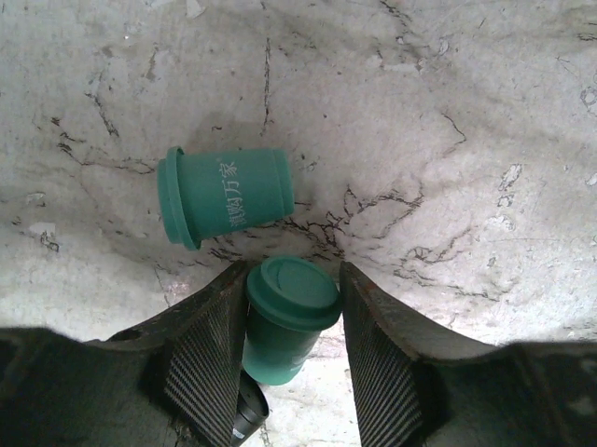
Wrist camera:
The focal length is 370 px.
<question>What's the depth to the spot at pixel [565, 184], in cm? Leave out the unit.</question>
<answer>14.1</answer>
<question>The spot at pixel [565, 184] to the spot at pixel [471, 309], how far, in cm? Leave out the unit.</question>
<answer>6.2</answer>
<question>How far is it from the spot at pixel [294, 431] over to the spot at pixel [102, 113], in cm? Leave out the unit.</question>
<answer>16.2</answer>
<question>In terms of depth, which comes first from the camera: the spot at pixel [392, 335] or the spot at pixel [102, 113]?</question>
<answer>spot at pixel [392, 335]</answer>
